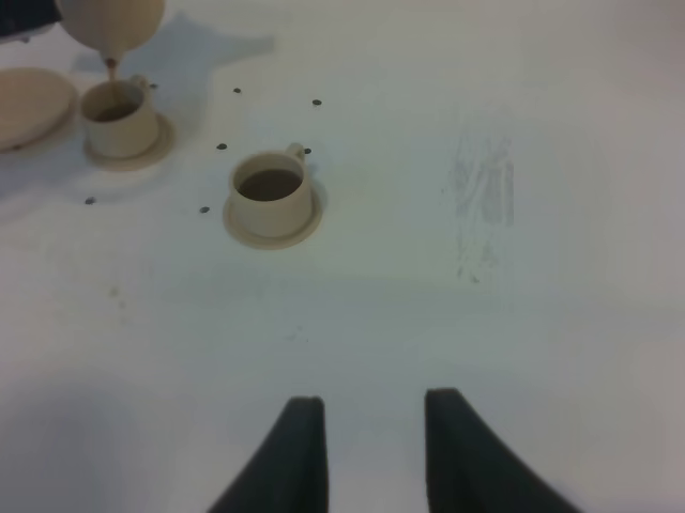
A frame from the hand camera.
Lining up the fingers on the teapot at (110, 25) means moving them 16.9 centimetres to the left and 5.2 centimetres up.
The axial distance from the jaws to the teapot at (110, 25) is 40.2 centimetres.
